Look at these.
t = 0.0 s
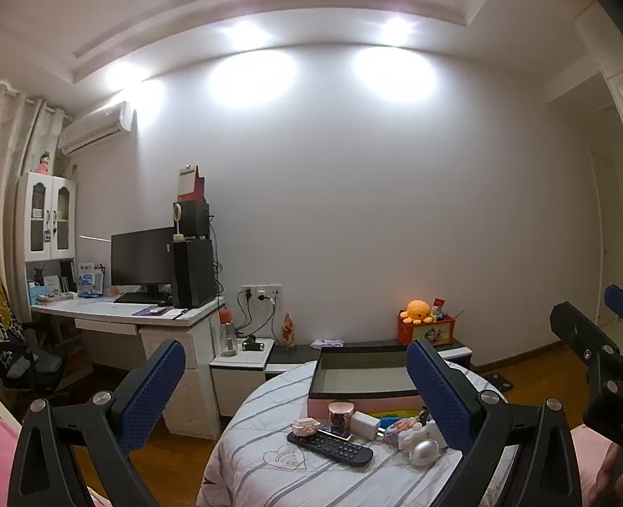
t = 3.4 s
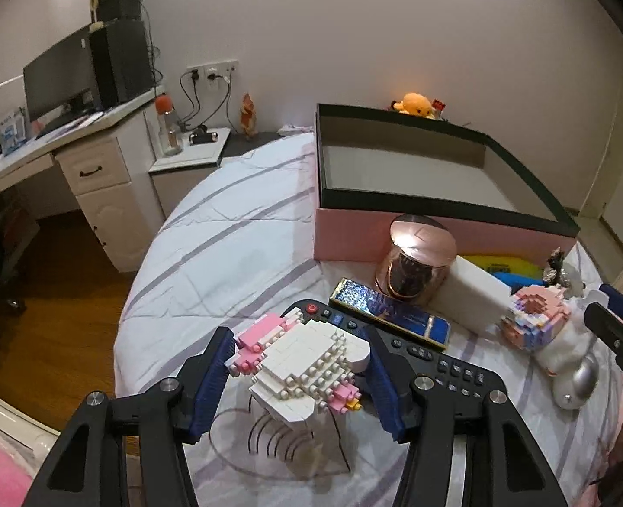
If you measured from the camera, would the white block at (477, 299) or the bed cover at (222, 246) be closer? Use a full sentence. Between the white block at (477, 299) and the bed cover at (222, 246), the one closer to the camera is the white block.
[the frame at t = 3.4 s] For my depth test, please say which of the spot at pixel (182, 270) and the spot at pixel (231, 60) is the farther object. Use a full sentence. For the spot at pixel (182, 270) versus the spot at pixel (231, 60), the deeper object is the spot at pixel (231, 60).
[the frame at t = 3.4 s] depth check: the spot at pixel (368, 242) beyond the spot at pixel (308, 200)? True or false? False.
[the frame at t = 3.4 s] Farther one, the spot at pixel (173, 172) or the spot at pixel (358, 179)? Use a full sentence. Between the spot at pixel (173, 172) and the spot at pixel (358, 179), the greater distance from the camera belongs to the spot at pixel (173, 172).
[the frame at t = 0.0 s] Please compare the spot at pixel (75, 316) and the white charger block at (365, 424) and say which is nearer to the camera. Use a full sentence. The spot at pixel (75, 316) and the white charger block at (365, 424) differ in depth, and the closer of them is the white charger block at (365, 424).
